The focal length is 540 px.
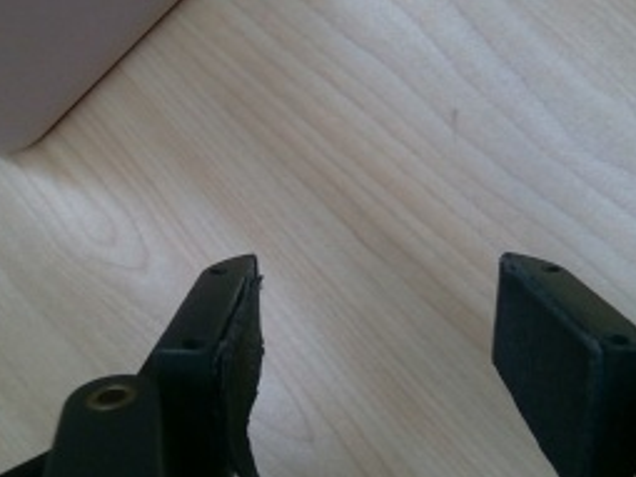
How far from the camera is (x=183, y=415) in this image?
71mm

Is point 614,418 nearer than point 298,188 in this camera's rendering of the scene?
Yes

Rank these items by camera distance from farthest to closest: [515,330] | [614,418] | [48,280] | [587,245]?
[48,280] → [587,245] → [515,330] → [614,418]

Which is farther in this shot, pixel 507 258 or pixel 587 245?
pixel 587 245

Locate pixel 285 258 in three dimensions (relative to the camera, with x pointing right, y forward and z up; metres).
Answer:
(-0.010, 0.171, -0.006)

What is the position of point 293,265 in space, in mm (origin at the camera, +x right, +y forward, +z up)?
(-8, 170, -9)

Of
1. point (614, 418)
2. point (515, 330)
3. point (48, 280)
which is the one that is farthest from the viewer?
point (48, 280)

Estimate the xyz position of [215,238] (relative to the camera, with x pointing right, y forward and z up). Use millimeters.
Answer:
(-33, 174, 0)

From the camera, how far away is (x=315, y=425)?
16.6 centimetres

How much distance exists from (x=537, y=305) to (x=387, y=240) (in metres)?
0.084

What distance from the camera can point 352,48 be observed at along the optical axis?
17.4 centimetres

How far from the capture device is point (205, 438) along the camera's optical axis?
0.072 metres

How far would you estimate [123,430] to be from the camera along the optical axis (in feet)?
0.200

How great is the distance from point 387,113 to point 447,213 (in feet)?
0.119

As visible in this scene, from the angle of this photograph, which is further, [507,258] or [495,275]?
[495,275]

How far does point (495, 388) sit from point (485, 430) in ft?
0.043

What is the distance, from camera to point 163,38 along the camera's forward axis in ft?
0.597

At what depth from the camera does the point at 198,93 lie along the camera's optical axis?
0.179 meters

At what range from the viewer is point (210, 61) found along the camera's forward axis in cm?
17.9

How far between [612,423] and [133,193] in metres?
0.153

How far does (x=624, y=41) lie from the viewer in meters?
0.163
